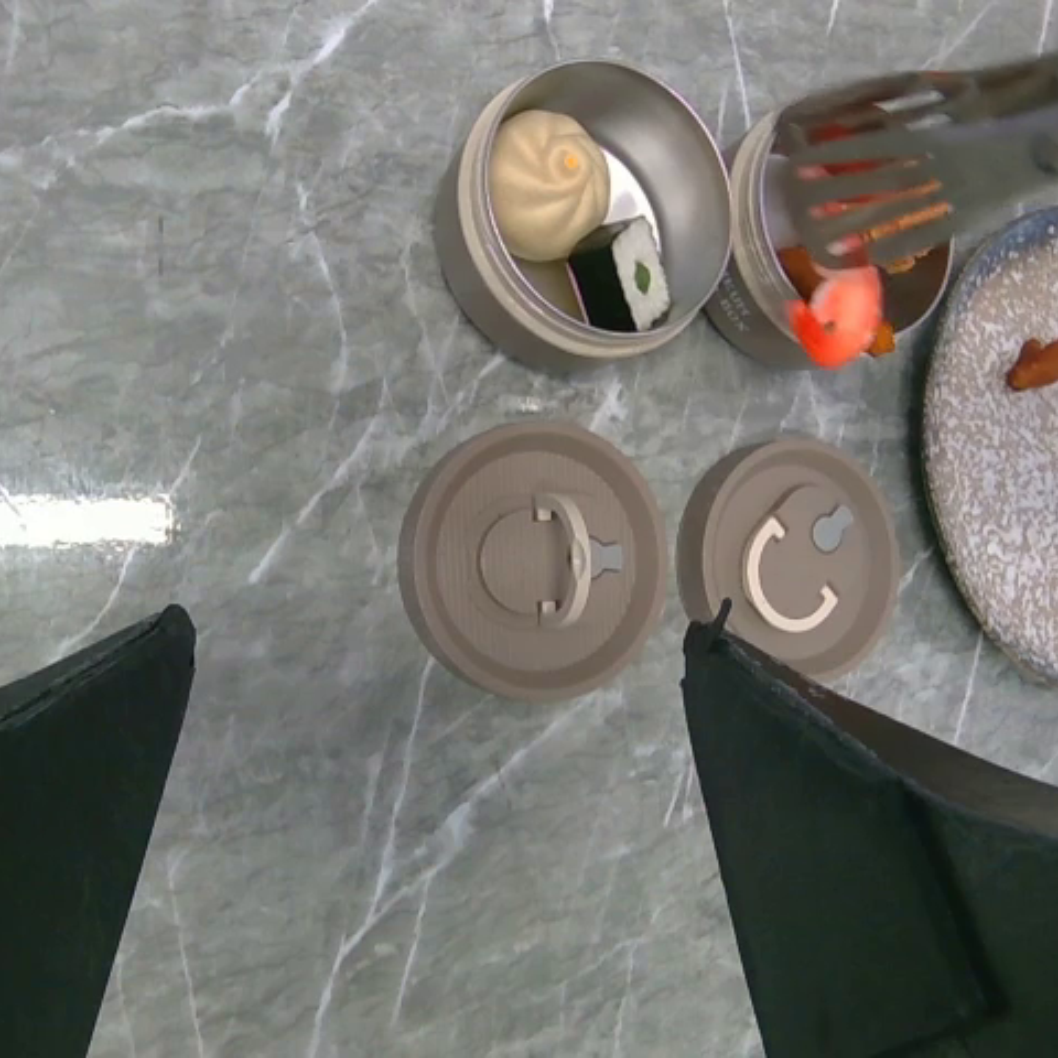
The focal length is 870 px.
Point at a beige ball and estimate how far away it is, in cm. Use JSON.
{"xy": [547, 175], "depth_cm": 33.4}
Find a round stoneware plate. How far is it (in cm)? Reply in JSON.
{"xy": [1056, 527], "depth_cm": 47.2}
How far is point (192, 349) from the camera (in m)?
0.33
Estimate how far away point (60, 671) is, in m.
0.11
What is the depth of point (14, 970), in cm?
9.3
